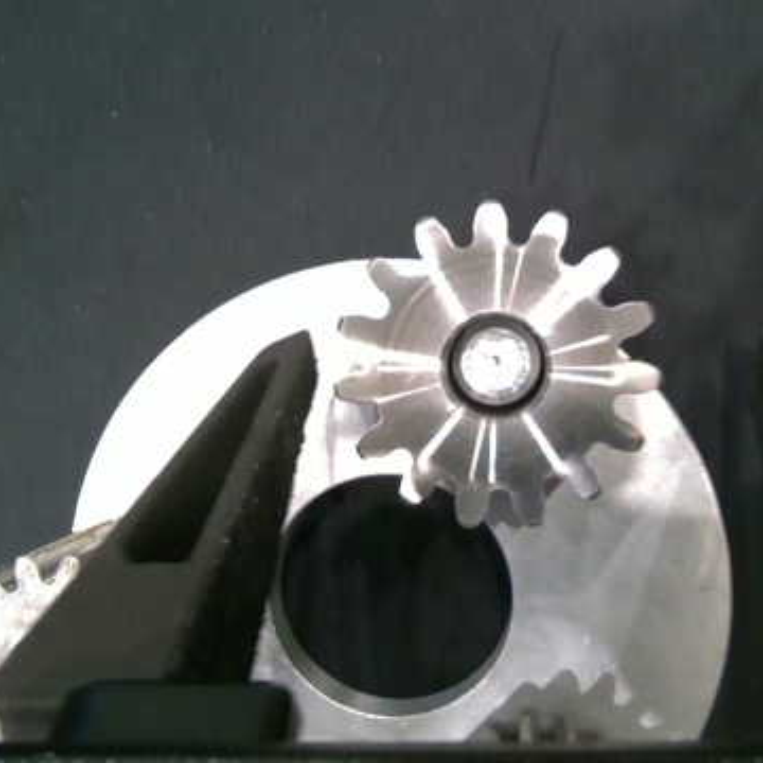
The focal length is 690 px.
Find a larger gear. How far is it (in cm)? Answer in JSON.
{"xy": [492, 374], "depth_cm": 10.5}
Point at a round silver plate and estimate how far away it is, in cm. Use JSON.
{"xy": [611, 653], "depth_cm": 13.7}
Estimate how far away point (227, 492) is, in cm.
8.7
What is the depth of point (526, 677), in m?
0.14
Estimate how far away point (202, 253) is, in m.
0.15
